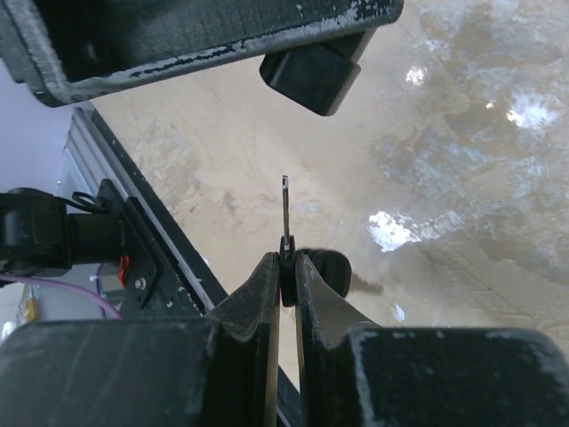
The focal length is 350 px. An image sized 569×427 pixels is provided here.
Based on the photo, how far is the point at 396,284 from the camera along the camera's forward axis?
22.0cm

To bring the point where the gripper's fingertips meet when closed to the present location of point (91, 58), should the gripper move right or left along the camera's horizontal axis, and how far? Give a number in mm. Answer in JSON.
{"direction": "left", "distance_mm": 45}

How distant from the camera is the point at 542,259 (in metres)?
0.17

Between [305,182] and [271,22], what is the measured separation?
0.622 ft

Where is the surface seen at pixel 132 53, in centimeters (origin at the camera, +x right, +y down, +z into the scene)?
(-3.9, -4.0, 8.4)

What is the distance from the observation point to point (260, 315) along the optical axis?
0.272ft

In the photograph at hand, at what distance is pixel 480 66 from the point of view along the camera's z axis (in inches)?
7.51

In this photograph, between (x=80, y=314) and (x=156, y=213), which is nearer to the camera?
(x=156, y=213)

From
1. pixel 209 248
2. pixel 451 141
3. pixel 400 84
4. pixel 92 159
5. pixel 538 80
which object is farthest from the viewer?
pixel 92 159

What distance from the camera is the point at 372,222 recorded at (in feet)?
0.76

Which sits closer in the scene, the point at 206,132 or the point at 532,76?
the point at 532,76

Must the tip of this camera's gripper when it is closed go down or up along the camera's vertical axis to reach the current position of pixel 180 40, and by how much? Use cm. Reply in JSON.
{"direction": "up", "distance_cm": 6.1}

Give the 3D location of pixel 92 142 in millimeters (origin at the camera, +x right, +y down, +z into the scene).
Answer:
(-320, -122, 556)

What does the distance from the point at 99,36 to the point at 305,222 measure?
201 millimetres

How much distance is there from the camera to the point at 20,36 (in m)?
0.07

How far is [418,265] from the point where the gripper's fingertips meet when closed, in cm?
10.0

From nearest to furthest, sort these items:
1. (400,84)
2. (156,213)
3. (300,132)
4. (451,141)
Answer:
(451,141) → (400,84) → (300,132) → (156,213)

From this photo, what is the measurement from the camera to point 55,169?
642mm

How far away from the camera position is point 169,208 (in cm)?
40.1

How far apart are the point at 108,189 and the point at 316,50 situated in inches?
18.64

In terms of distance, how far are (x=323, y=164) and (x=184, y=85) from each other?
0.22 m

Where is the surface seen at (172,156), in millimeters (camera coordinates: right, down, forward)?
(-135, -72, 398)

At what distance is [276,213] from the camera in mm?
289

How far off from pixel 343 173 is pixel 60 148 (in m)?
0.60

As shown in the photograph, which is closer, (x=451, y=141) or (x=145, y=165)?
(x=451, y=141)

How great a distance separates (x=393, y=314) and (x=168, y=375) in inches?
8.26

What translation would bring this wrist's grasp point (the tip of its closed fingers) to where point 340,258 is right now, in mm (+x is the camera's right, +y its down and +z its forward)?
(26, 2, 28)
